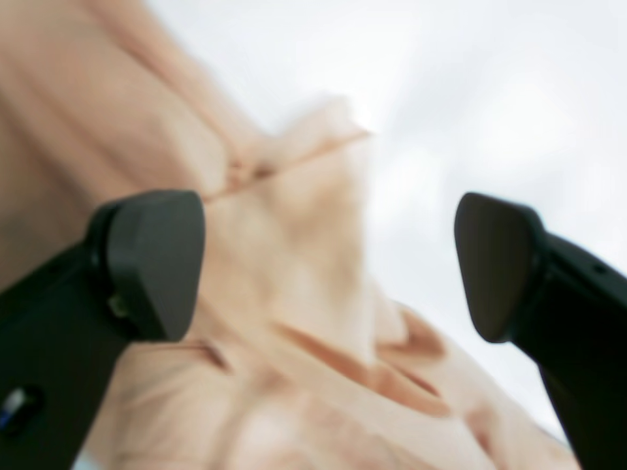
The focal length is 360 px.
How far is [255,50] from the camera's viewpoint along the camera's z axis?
0.693 feet

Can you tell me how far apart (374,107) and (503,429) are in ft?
0.64

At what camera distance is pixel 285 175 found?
204mm

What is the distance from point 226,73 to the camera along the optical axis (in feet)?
0.69

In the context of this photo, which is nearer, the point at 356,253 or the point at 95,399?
the point at 95,399

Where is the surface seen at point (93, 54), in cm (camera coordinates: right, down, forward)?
(-12.4, -10.2, 20.6)

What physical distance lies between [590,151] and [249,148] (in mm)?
202

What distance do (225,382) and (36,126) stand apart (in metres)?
0.18

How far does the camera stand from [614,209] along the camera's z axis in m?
0.20

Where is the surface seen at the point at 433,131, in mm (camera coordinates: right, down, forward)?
(70, -61, 208)

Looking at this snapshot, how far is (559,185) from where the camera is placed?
206 millimetres

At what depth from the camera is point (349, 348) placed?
190 mm

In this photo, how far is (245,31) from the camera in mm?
212

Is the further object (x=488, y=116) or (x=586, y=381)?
(x=488, y=116)

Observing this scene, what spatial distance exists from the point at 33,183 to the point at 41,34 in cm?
8.5

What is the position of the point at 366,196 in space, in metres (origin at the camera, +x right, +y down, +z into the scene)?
(0.030, -0.022, 0.203)

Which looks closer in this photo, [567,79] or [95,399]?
[95,399]

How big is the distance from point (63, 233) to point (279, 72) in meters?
0.15

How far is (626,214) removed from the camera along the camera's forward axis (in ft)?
0.67

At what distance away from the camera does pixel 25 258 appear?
201 mm

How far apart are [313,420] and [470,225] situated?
150mm
